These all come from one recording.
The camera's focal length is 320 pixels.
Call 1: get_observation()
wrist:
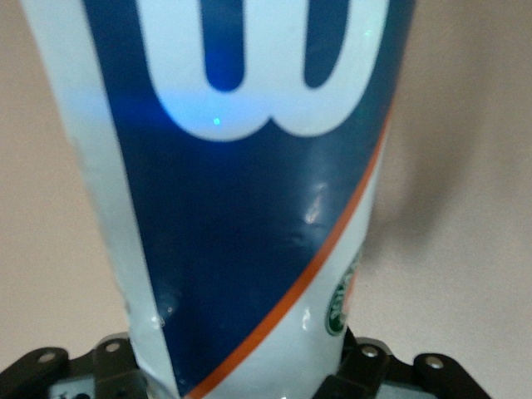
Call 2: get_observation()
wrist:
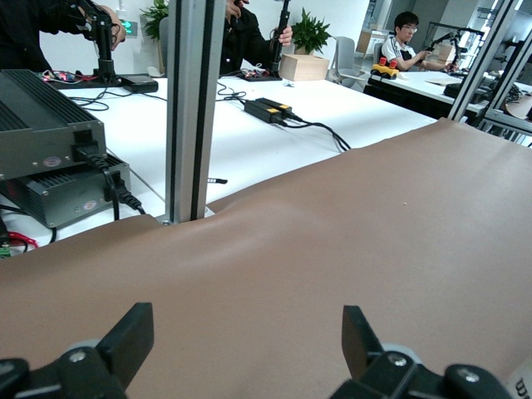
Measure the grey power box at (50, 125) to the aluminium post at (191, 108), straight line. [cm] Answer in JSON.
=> {"value_cm": 17.8}
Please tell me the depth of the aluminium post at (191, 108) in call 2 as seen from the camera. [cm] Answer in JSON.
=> {"value_cm": 33.5}
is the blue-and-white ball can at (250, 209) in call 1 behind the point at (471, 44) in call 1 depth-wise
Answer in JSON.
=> {"value": false}
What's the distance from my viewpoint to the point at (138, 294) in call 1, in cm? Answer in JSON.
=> {"value_cm": 7.3}
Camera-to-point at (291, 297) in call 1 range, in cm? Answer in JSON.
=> {"value_cm": 7.3}
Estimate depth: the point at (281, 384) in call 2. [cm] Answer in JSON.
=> {"value_cm": 27.5}
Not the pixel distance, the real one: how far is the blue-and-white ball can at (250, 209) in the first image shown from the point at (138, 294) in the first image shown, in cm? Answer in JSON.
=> {"value_cm": 3.5}
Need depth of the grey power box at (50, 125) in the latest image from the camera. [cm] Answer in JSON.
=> {"value_cm": 37.2}
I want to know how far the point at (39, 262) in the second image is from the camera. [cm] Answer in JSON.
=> {"value_cm": 33.2}
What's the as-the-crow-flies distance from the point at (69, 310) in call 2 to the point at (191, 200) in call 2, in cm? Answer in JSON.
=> {"value_cm": 17.3}
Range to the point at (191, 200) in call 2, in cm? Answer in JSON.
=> {"value_cm": 40.4}
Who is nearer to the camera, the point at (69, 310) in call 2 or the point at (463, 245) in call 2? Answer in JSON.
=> {"value": "point at (69, 310) in call 2"}
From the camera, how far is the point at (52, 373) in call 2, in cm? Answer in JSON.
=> {"value_cm": 10.1}
